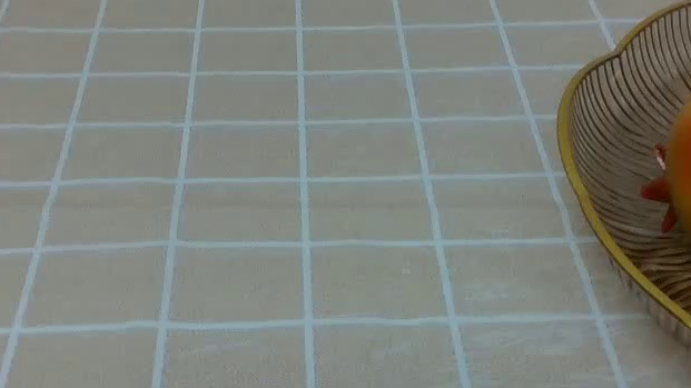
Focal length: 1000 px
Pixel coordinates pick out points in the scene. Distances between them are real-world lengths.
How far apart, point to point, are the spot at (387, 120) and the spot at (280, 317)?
It's about 0.123 m.
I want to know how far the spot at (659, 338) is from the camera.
Approximately 0.331 m.
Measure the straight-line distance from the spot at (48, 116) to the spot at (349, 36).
Close to 0.145 m.
